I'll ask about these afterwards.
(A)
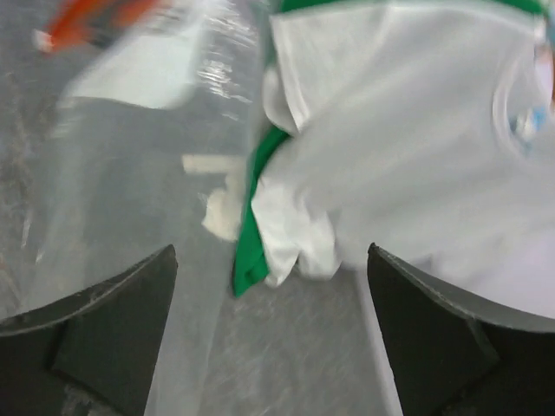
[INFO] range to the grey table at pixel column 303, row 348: 22.9 inches
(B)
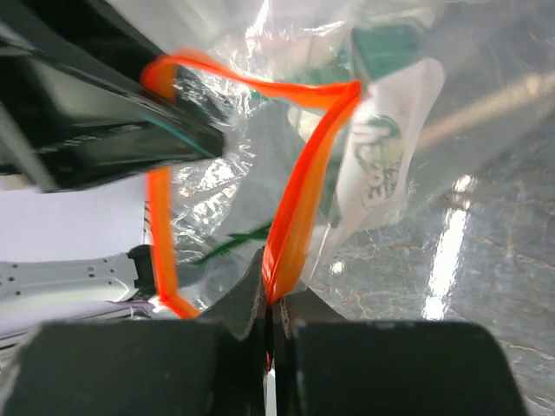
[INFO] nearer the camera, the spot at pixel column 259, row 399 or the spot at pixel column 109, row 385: the spot at pixel column 109, row 385
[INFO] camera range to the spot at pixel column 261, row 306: 3.4 inches
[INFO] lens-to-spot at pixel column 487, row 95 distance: 10.6 inches
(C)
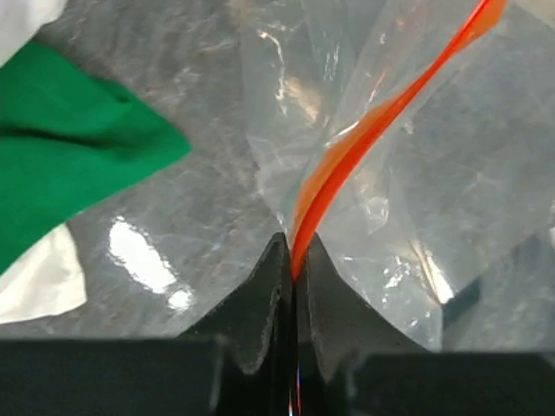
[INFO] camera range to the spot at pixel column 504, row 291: 16.2 inches
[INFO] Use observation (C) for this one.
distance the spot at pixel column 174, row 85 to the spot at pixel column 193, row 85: 0.4 inches
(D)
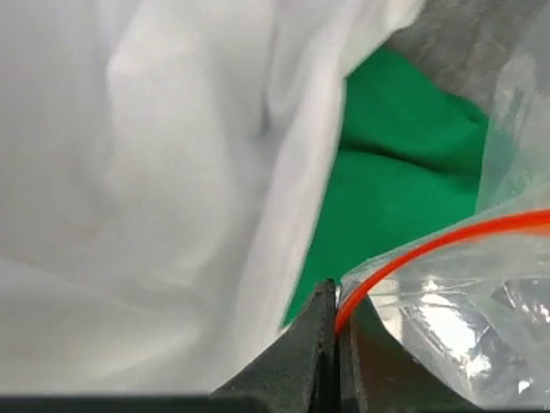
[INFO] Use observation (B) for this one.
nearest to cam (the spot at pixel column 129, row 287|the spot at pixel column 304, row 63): the spot at pixel column 304, row 63
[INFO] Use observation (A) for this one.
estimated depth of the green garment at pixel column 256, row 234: 21.1 inches
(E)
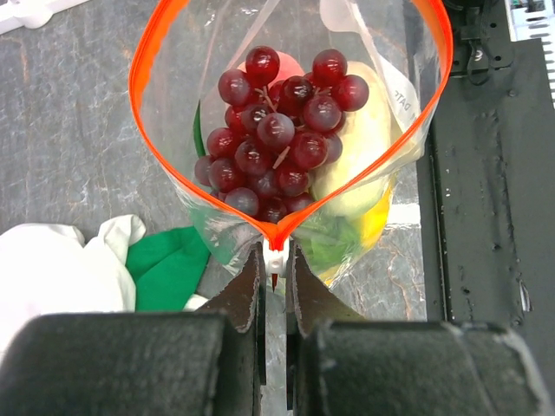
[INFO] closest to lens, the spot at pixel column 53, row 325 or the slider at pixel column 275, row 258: the spot at pixel column 53, row 325
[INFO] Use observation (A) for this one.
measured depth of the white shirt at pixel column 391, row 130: 17.0 inches
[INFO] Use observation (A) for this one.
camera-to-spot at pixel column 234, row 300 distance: 20.1 inches
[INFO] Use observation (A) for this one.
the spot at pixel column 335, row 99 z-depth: 15.5 inches
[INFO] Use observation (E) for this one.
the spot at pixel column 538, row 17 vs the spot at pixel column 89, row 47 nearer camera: the spot at pixel column 538, row 17
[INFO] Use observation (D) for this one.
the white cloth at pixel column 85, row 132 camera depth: 8.5 inches
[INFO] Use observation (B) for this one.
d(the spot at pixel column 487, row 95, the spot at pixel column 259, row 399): 11.5 inches
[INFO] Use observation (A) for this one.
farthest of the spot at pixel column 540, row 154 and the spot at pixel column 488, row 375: the spot at pixel column 540, row 154
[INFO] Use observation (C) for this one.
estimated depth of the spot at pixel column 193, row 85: 11.9 inches
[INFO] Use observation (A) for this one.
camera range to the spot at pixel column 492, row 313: 3.0 inches
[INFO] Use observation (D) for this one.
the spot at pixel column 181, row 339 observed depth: 8.2 inches
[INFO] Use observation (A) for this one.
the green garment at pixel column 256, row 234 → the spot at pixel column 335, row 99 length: 9.5 inches
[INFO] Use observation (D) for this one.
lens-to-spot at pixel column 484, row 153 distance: 10.0 inches
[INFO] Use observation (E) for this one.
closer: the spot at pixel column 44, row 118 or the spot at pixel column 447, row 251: the spot at pixel column 447, row 251
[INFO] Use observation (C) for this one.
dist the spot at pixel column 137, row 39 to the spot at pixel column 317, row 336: 9.6 inches
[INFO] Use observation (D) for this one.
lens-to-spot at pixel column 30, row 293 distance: 7.0 inches
